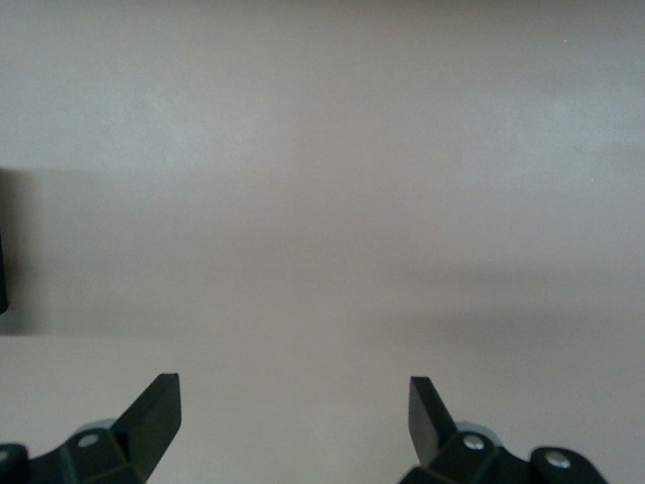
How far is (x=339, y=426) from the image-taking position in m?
0.615

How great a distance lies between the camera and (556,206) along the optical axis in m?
0.555

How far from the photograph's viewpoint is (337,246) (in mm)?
569

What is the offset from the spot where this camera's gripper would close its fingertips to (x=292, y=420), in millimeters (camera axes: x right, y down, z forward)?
(-40, 221, 451)

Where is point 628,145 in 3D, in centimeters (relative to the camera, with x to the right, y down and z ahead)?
(42.4, -13.7, 54.0)

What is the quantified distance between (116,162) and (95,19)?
7.54 inches

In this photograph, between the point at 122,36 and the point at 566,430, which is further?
the point at 566,430

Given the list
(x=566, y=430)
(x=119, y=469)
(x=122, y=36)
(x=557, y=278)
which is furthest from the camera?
(x=566, y=430)

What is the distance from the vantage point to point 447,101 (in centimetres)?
53.4

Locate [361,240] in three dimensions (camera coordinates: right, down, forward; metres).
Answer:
(0.052, -0.004, 0.567)

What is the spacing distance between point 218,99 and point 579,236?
0.552m

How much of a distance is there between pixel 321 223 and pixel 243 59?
0.816ft

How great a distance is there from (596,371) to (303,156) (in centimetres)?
55.0

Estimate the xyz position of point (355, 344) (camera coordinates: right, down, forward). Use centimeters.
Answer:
(4.6, 15.3, 59.3)

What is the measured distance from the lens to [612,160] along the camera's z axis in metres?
0.544

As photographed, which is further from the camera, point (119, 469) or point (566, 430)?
point (566, 430)

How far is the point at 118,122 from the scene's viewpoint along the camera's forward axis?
54.6cm

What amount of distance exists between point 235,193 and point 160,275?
0.554ft

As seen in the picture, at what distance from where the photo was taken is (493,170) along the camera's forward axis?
0.548 meters

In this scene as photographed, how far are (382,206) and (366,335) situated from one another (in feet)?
0.641

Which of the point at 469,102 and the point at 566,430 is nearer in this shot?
the point at 469,102

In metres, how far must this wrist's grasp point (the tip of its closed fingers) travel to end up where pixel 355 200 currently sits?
0.416

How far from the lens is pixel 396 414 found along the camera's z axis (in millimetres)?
610

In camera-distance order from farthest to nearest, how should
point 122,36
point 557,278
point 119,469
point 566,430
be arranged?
point 566,430, point 557,278, point 122,36, point 119,469

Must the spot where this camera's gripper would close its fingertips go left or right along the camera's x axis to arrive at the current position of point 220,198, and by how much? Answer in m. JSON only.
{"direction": "left", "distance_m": 0.140}

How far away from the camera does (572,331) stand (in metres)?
0.584

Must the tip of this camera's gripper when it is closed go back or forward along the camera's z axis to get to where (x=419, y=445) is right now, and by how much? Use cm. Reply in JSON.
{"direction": "back", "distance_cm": 3.2}
